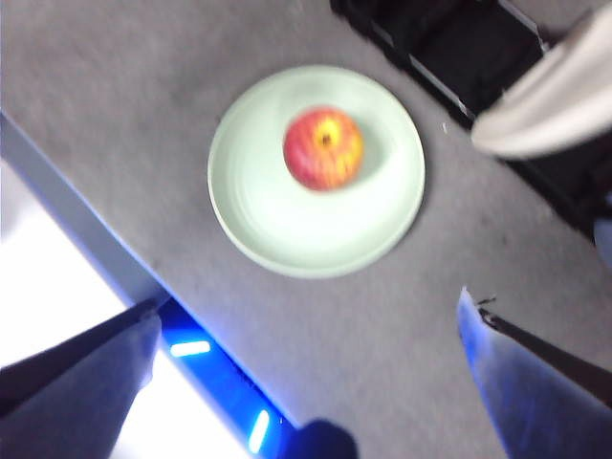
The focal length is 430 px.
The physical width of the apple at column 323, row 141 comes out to 67 mm.
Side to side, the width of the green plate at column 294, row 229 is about 199 mm.
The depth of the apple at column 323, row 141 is 359 mm.
